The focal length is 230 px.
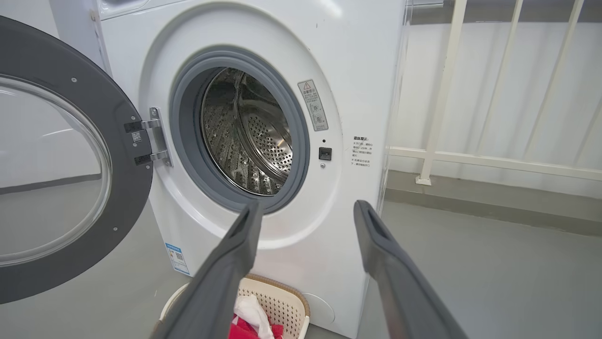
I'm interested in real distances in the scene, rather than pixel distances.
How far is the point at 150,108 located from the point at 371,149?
518mm

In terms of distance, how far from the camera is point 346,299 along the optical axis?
1.692ft

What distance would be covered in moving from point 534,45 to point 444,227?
2.919ft

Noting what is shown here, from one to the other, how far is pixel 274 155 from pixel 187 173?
0.374m

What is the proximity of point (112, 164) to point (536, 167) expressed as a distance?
1633 mm

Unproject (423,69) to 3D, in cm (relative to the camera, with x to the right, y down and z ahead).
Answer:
(62.5, -59.6, 114.9)

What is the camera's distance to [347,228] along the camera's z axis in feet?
1.436

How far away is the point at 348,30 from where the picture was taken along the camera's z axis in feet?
1.030

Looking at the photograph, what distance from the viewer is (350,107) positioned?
35.2 cm

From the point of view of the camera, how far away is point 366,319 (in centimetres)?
63.6

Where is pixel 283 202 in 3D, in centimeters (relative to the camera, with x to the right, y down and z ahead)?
(-3.5, 3.2, 49.7)

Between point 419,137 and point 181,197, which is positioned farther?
point 419,137

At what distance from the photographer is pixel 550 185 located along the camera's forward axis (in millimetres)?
1161

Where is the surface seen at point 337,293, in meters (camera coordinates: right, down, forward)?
(0.085, 0.238, 0.518)

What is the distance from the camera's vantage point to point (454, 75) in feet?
3.643

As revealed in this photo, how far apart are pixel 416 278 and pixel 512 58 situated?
4.760 ft

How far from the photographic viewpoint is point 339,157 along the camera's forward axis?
0.408 metres

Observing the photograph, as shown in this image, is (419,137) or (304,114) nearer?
(304,114)

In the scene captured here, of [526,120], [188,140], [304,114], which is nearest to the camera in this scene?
[304,114]

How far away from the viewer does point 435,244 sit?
94.1 centimetres

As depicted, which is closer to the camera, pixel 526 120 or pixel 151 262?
pixel 151 262

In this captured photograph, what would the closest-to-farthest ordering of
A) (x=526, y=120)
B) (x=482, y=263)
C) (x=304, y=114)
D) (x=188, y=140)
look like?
(x=304, y=114), (x=188, y=140), (x=482, y=263), (x=526, y=120)

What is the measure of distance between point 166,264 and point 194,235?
33.0 centimetres
